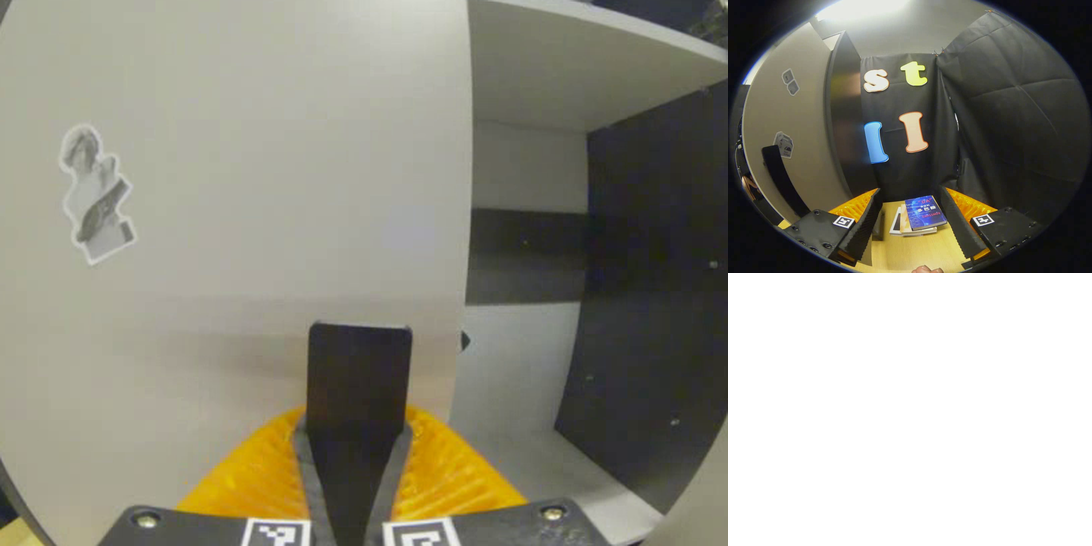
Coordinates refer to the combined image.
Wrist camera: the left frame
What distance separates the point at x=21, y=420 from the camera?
16.2cm
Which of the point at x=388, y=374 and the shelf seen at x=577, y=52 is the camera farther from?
The shelf seen at x=577, y=52
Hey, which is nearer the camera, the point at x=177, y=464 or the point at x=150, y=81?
The point at x=150, y=81
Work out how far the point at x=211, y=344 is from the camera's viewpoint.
16.4cm
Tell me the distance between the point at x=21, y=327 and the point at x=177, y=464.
10.4cm
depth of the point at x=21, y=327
15.5cm
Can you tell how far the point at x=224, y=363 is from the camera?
16.5cm
